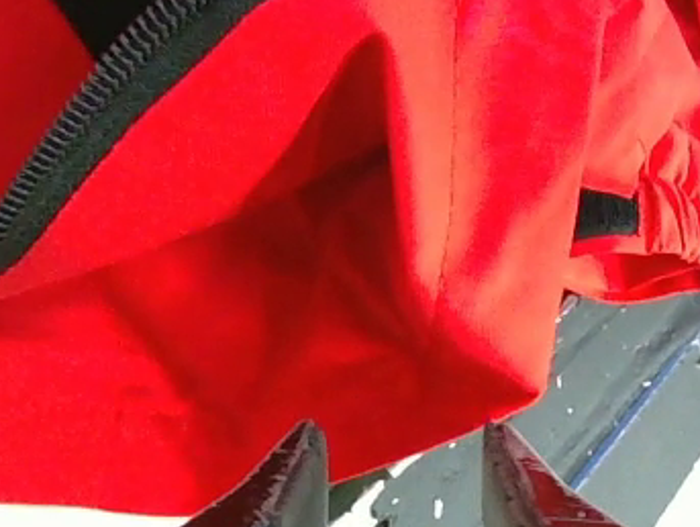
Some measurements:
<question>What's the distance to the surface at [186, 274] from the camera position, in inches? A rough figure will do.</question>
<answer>Approx. 7 inches.</answer>
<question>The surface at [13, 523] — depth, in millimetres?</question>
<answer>Approx. 169 millimetres.</answer>
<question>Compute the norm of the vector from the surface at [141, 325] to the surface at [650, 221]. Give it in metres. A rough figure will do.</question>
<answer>Approx. 0.17 metres.</answer>
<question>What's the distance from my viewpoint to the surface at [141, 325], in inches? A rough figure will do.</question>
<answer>Approx. 7 inches.</answer>
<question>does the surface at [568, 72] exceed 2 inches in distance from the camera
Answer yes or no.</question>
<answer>Yes.</answer>
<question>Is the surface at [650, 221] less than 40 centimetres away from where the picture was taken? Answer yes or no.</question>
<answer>Yes.</answer>
